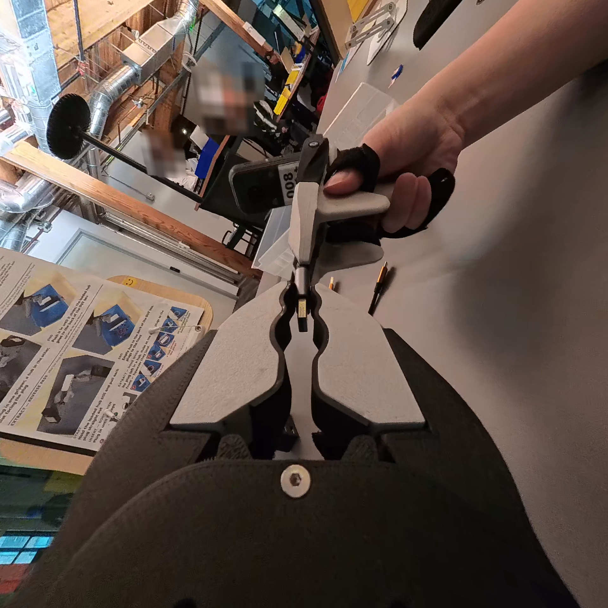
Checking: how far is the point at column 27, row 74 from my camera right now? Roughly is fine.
~81 inches
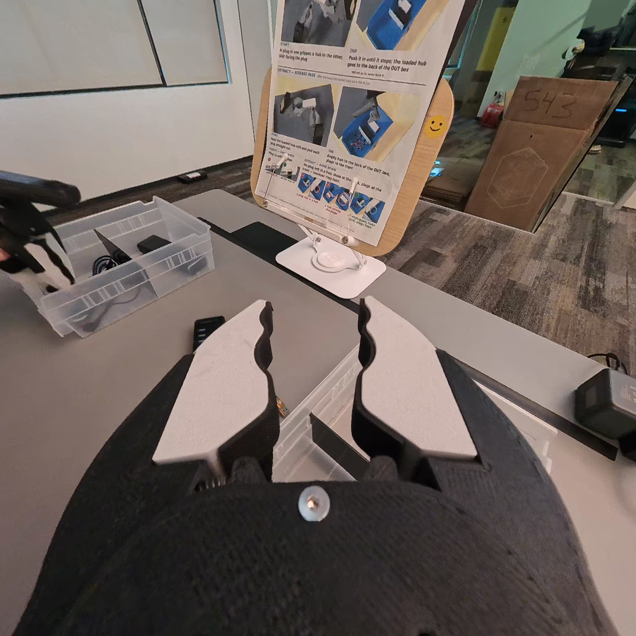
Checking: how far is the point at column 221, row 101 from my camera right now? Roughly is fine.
~111 inches
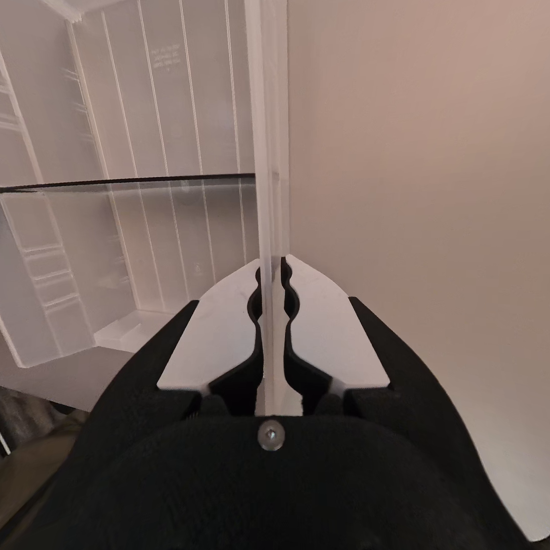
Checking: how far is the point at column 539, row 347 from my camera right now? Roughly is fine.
~7 inches
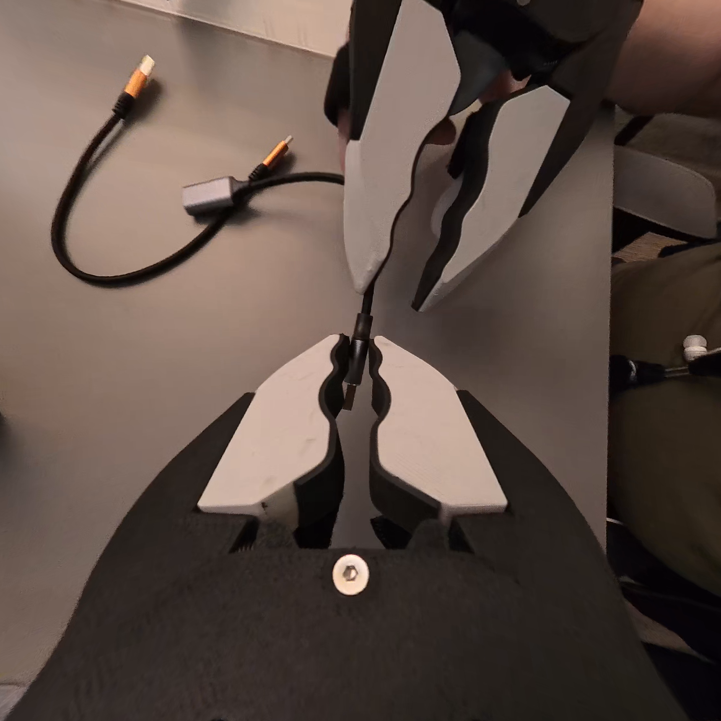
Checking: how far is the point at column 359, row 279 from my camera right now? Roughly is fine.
~5 inches
